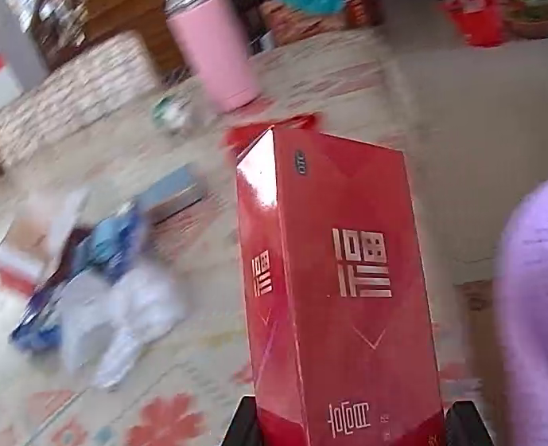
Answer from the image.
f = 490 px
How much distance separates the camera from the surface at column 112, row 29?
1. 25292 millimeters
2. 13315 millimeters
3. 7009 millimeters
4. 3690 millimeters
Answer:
4.
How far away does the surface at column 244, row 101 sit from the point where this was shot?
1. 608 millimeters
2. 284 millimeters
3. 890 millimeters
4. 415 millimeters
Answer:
1.
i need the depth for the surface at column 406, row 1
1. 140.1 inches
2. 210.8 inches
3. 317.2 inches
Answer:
1.
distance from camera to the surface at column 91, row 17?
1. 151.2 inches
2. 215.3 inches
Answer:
1.
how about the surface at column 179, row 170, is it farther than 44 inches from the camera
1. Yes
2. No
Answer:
2.
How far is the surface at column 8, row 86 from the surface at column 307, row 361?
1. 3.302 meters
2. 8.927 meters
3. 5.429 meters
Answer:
1.
